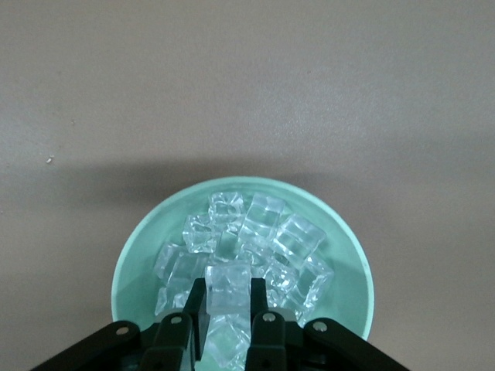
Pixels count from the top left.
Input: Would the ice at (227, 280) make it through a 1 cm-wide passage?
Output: no
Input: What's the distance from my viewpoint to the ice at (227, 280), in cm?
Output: 15.5
